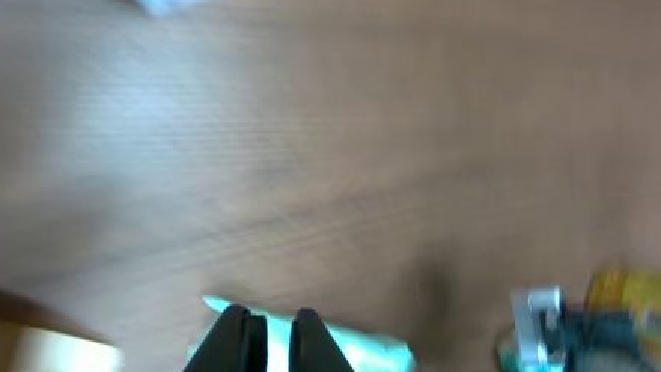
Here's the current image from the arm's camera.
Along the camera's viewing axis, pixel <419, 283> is 358 mm out.
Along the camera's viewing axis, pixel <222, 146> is 276 mm out.
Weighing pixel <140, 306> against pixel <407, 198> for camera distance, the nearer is pixel <140, 306>.
